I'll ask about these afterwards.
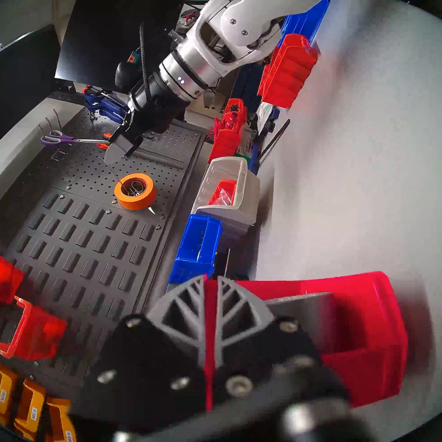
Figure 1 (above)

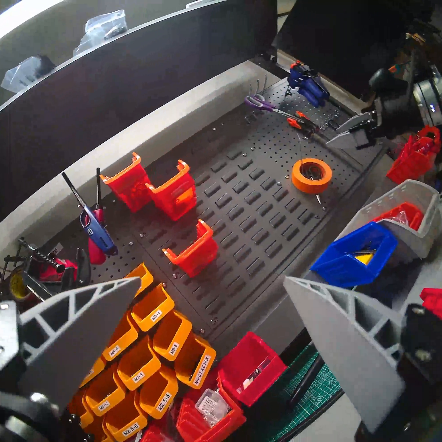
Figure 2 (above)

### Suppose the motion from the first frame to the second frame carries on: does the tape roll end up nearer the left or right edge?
right

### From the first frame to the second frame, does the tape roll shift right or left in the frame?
right

